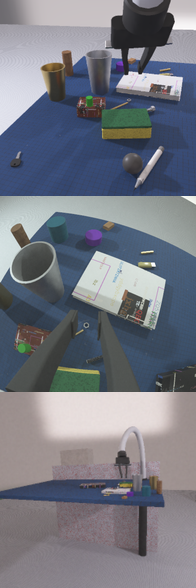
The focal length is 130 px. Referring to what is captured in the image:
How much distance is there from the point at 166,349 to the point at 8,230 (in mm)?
2434

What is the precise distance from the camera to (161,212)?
1864 mm

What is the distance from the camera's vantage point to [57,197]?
6.271ft

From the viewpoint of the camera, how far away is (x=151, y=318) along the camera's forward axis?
0.756 ft

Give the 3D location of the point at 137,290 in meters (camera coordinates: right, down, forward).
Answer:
(0.081, -0.007, 0.251)

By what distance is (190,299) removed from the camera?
0.871 feet

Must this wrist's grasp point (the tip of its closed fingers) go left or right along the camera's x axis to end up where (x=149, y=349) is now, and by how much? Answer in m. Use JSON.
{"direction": "right", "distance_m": 0.115}

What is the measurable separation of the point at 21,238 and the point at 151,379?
43.1 centimetres

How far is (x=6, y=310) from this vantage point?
9.28 inches

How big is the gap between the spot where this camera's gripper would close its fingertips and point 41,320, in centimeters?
13.4

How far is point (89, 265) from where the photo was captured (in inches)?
10.55

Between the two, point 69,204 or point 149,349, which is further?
point 69,204

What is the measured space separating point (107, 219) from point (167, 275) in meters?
1.71

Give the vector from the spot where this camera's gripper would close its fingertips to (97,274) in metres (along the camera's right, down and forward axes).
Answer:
(0.012, -0.070, 0.109)

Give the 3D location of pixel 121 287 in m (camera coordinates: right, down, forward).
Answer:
(0.047, -0.013, 0.252)

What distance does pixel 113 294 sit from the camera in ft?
0.81

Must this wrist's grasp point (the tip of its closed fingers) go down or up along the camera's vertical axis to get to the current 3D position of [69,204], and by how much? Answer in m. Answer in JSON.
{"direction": "up", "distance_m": 1.611}

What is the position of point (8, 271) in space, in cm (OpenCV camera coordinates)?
(-23.6, -5.9, 27.3)

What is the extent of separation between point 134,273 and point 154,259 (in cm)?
9.3

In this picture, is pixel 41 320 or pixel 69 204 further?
pixel 69 204

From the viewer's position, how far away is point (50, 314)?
9.45 inches

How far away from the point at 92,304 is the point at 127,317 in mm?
73

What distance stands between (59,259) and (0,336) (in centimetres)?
23.5

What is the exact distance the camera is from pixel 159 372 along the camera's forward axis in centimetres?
20.3
